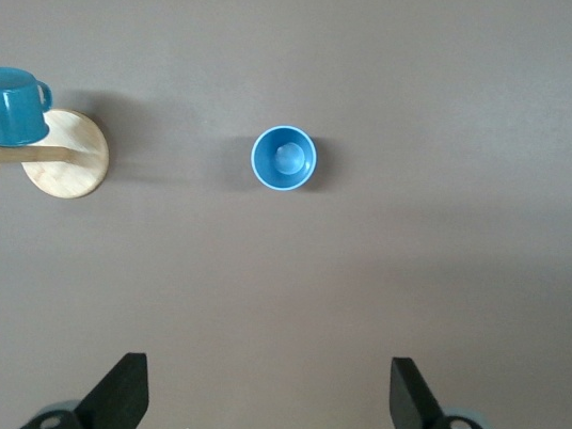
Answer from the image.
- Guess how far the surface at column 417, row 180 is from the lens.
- Approximately 23.9 in
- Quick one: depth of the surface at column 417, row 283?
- Approximately 24.7 in
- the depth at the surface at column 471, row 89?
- Approximately 23.0 in
